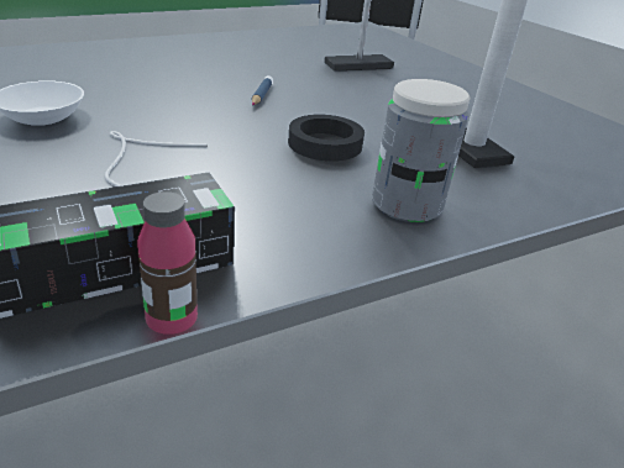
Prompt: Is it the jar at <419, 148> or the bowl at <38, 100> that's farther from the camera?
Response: The bowl

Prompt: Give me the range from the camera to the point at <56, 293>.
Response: ~17.4 inches

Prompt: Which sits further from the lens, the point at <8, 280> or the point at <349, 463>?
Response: The point at <349, 463>

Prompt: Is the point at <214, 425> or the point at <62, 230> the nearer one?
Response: The point at <62, 230>

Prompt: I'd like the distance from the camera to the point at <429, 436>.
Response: ~51.7 inches

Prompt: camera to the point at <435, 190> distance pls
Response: ~23.3 inches

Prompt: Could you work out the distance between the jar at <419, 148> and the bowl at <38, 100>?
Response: ~23.2 inches

